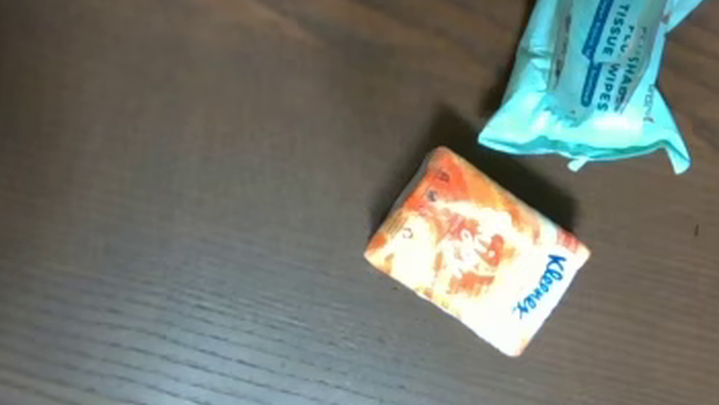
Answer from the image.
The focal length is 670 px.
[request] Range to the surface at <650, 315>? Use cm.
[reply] Roughly 28.5 centimeters
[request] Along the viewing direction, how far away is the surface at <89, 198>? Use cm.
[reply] Roughly 28.2 centimeters
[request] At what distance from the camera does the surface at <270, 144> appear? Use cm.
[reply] Roughly 28.2 centimeters
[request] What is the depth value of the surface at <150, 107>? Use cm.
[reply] Roughly 28.1 centimeters
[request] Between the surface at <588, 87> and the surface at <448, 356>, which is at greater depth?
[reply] The surface at <448, 356>
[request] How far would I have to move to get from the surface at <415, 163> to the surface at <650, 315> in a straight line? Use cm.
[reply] Roughly 12.5 centimeters
